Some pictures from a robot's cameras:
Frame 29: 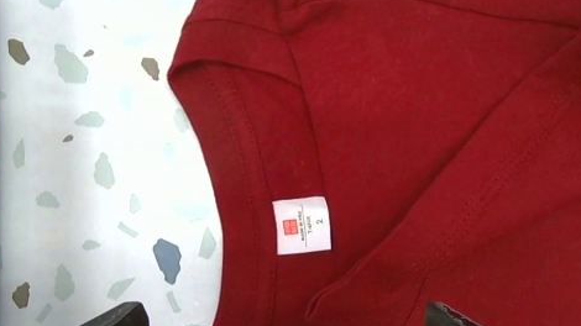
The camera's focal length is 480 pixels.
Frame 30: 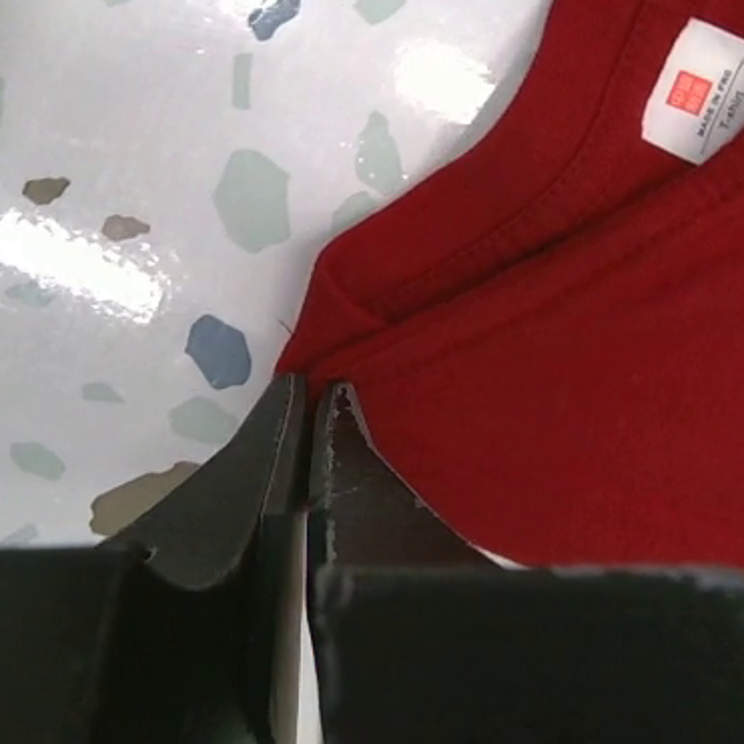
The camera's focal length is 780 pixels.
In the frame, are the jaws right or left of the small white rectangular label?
Left.
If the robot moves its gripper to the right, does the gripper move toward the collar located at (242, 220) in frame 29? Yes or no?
No.
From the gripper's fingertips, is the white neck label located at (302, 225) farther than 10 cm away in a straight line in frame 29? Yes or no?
No.
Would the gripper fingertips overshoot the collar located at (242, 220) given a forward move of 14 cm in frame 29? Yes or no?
Yes.
